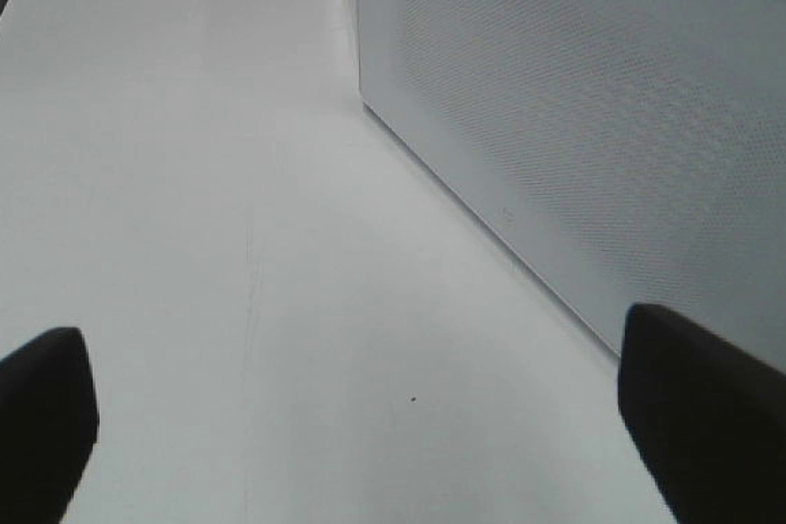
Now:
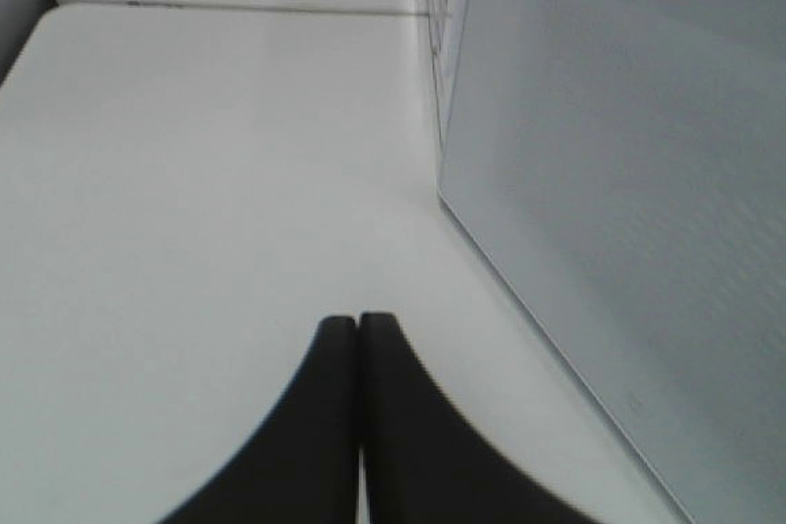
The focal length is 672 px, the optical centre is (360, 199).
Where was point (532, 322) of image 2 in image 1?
[441, 186]
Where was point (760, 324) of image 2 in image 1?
[562, 116]
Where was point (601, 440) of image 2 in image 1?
[495, 258]
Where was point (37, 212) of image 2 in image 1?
[28, 151]
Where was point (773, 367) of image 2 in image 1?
[574, 146]
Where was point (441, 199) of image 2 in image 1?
[364, 104]
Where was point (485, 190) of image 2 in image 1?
[391, 83]
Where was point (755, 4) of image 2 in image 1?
out of view
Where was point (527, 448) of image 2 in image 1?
[438, 270]
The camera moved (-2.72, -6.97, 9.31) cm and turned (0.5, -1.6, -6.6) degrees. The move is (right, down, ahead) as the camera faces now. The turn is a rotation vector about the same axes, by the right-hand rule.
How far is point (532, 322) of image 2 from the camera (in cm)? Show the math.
Same point in image 1: (441, 186)
Lens distortion: small
Corrected for the turn = (441, 186) rotated by (-0.5, 1.6, 6.6) degrees = (461, 202)
Disparity in y = 202 − 322 = -120 px
Pixels from centre = 202 − 199 = 3 px
Depth = (focal length × move down − pixels from centre × move ahead) / disparity = (672 × (-6.97) − 3 × 9.31) / (-120) = (-4683.84 − 27.93) / (-120) = -4711.77 / (-120) = 39.3 cm
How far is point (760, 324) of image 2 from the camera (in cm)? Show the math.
Same point in image 1: (562, 116)
Lens distortion: small
Corrected for the turn = (562, 116) rotated by (-0.5, 1.6, 6.6) degrees = (590, 146)
Disparity in y = 146 − 324 = -178 px
Pixels from centre = 146 − 199 = -53 px
Depth = (focal length × move down − pixels from centre × move ahead) / disparity = (672 × (-6.97) − (-53) × 9.31) / (-178) = (-4683.84 − (-493.43)) / (-178) = -4190.41 / (-178) = 23.5 cm
